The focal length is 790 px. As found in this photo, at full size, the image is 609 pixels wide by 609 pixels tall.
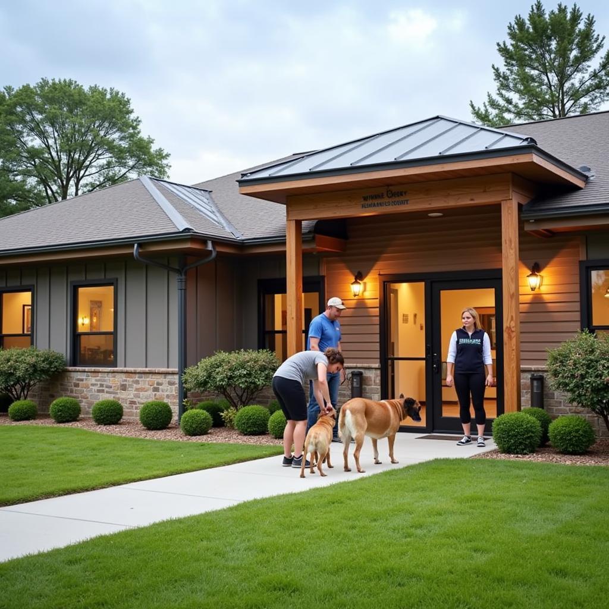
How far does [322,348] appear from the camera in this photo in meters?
9.70

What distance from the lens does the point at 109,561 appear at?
4781 millimetres

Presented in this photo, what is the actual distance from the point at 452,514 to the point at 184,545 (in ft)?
6.62

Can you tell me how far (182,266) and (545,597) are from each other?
9443 mm

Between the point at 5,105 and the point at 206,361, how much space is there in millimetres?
29454

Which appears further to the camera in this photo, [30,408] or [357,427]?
[30,408]

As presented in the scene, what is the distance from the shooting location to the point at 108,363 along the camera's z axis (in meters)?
13.9

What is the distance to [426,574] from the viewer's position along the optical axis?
4.43 meters

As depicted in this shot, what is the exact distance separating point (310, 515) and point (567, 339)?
6018 millimetres

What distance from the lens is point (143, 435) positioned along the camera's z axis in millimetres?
11727

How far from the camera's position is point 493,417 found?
448 inches

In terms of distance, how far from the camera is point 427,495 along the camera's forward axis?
663 cm

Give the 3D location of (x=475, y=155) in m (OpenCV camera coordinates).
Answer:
(2.04, -1.78, 9.44)

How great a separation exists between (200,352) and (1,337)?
503 cm

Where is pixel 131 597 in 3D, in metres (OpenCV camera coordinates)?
(-0.91, 1.55, 4.18)

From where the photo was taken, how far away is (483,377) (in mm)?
9828

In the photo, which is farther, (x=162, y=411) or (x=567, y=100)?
(x=567, y=100)

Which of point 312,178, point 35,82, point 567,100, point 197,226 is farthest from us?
point 35,82

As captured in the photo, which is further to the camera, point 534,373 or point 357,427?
point 534,373

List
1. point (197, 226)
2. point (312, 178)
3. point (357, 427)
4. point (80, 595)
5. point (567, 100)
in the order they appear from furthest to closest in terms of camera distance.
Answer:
point (567, 100) > point (197, 226) > point (312, 178) > point (357, 427) > point (80, 595)

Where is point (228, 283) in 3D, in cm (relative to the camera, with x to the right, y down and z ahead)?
(-132, -37, 1369)

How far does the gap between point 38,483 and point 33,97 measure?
33438 millimetres

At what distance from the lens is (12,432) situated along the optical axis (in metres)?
11.8
